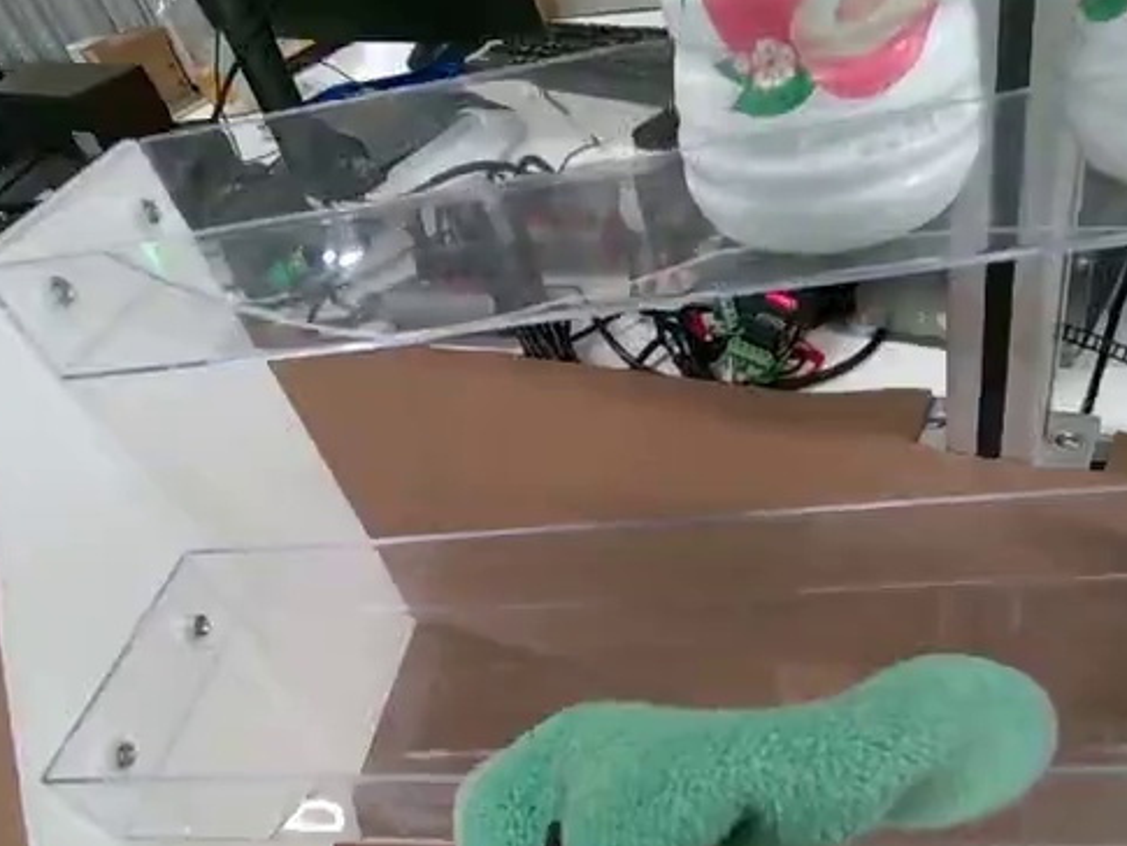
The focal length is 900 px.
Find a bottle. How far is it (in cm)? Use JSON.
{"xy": [830, 103], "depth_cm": 16.7}
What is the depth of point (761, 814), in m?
0.133
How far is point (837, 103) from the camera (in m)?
0.167
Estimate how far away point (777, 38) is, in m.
0.161
